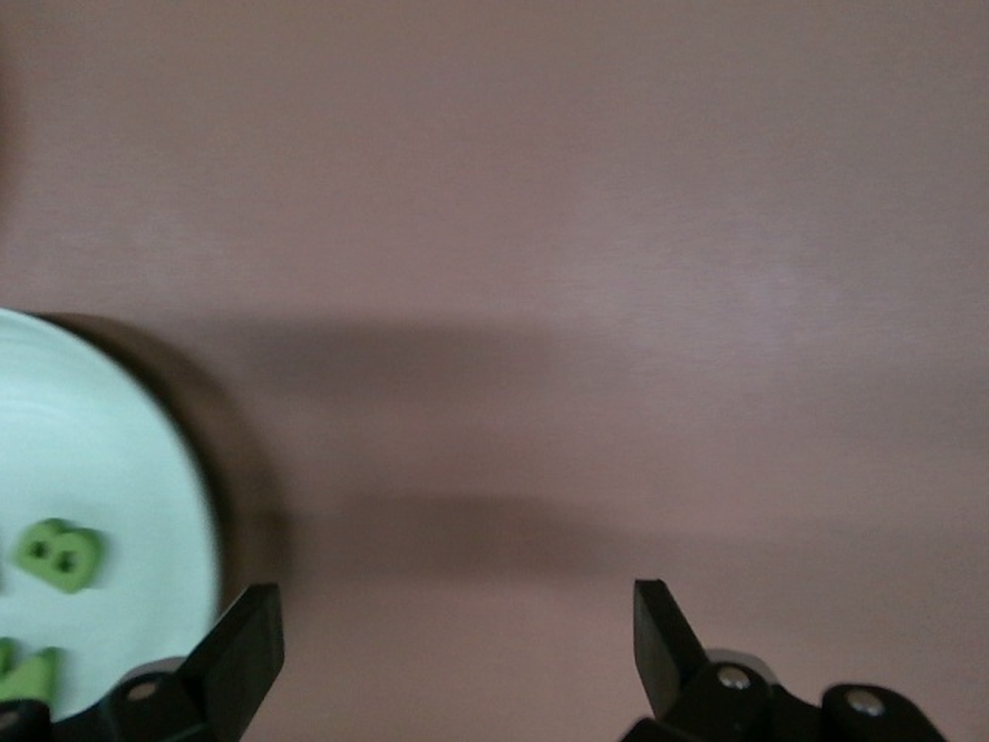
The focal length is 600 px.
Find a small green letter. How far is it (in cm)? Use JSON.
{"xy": [64, 555], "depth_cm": 23.8}
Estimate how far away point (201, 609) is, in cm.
23.0
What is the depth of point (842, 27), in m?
0.218
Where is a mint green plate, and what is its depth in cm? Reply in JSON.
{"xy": [98, 462], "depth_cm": 24.1}
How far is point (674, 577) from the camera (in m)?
0.238
